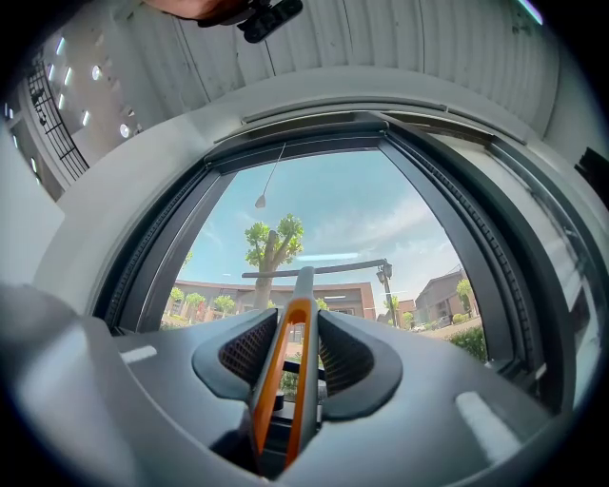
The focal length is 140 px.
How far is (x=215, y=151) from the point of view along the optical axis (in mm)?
607

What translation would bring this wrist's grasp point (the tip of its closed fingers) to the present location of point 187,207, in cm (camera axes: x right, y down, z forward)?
(-42.6, -17.9, 35.6)

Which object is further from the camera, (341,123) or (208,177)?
(208,177)

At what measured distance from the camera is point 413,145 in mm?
318

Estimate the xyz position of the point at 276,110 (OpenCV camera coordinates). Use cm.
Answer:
(-19.2, -102.3, 89.5)

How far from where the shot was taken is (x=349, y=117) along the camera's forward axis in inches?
33.74

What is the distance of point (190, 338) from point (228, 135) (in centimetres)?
89.3

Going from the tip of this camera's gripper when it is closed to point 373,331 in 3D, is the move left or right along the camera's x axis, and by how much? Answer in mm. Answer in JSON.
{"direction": "right", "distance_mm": 43}

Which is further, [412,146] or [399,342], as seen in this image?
[412,146]

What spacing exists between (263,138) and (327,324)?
66.6 cm

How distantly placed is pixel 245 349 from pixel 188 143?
0.85 meters

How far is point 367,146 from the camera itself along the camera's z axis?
0.50 meters

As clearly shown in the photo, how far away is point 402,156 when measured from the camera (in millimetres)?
351

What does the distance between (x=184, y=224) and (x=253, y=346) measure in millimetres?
565

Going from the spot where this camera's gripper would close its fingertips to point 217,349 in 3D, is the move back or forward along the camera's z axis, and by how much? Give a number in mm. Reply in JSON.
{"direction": "back", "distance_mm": 64}

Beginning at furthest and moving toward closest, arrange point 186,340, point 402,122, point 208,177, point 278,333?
point 208,177, point 402,122, point 278,333, point 186,340

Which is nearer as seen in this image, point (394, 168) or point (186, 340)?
point (186, 340)

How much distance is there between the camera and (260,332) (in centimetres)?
7.6

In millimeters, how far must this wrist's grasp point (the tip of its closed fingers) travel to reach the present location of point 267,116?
1353

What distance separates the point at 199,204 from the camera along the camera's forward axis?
0.52m

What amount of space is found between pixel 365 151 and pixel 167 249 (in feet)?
2.74

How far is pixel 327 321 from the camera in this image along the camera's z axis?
8.1 cm

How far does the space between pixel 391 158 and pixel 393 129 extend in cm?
13.0

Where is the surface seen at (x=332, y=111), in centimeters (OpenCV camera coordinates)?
(14.6, -59.3, 52.2)

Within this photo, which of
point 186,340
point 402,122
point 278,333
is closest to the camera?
point 186,340

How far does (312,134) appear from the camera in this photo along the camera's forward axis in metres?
0.48

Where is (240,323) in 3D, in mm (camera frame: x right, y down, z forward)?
(-33, 46, 69)
